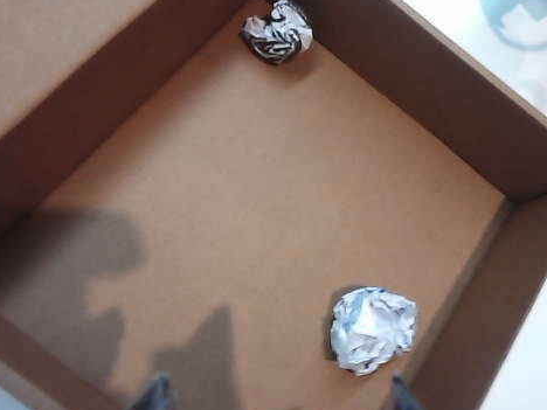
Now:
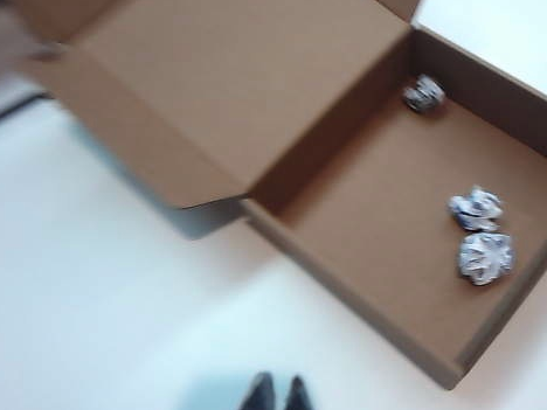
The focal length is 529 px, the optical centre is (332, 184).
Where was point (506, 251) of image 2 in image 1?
[409, 325]
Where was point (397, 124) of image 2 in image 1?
[233, 80]
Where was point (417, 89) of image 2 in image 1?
[270, 23]
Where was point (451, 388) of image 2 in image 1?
out of view
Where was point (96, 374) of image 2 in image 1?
out of view
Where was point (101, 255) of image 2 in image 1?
out of view
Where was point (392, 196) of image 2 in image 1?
[220, 216]
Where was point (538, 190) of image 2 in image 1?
[443, 206]
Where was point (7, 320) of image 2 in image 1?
out of view
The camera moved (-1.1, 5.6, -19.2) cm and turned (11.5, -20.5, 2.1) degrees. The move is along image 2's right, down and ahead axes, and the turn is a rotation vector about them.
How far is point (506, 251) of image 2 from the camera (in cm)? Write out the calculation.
Match in image 1: (409, 325)
Lens distortion: small
Without the rotation = (409, 325) rotated by (-11.5, 20.5, -2.1) degrees = (649, 470)
Shift in y = 470 - 251 = 219 px
Pixels from centre = 470 - 184 = 286 px
Depth = (focal length × move down - pixels from centre × move ahead) / shift = (529 × 5.6 - 286 × (-19.2)) / 219 = (2962.4 - (-5491.2)) / 219 = 8453.6 / 219 = 38.6 cm
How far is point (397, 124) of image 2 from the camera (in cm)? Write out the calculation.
Match in image 1: (233, 80)
Lens distortion: small
Without the rotation = (233, 80) rotated by (-11.5, 20.5, -2.1) degrees = (423, 189)
Shift in y = 189 - 124 = 65 px
Pixels from centre = 189 - 184 = 5 px
Depth = (focal length × move down - pixels from centre × move ahead) / shift = (529 × 5.6 - 5 × (-19.2)) / 65 = (2962.4 - (-96)) / 65 = 3058.4 / 65 = 47.1 cm
